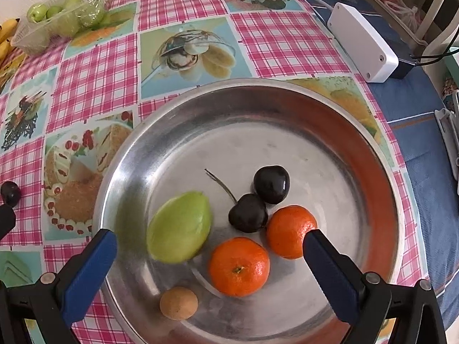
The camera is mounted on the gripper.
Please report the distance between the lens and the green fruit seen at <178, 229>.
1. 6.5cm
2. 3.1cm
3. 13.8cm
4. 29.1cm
3.
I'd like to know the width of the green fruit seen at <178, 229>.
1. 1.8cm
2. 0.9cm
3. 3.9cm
3.
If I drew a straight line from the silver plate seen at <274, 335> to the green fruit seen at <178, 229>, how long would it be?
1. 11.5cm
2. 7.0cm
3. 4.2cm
1.
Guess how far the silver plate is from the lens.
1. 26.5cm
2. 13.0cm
2.
